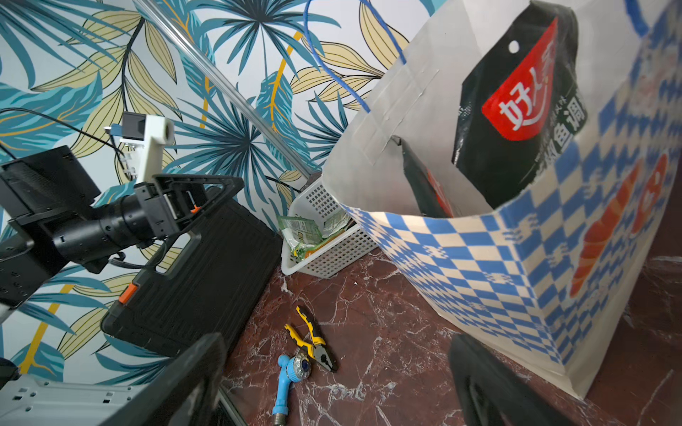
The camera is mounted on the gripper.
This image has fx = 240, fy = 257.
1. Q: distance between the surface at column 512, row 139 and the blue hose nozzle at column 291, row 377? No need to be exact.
466 millimetres
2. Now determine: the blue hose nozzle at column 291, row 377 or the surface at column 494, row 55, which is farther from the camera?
the blue hose nozzle at column 291, row 377
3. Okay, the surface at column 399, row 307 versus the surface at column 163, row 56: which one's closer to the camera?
the surface at column 399, row 307
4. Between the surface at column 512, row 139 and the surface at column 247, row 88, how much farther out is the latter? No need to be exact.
646 millimetres
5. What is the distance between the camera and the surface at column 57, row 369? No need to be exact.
567 millimetres
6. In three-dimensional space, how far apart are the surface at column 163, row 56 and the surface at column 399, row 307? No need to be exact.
956 millimetres
